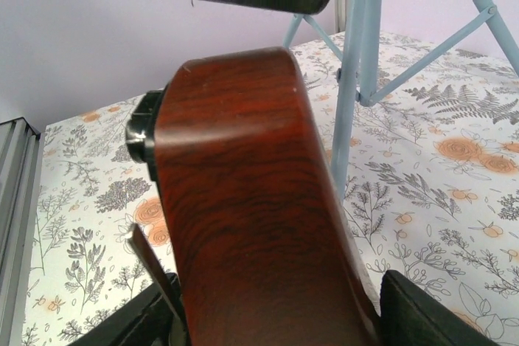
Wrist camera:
How far do the arm's fingertips sit from the thin metal rod at <169, 298>?
=> 35 millimeters
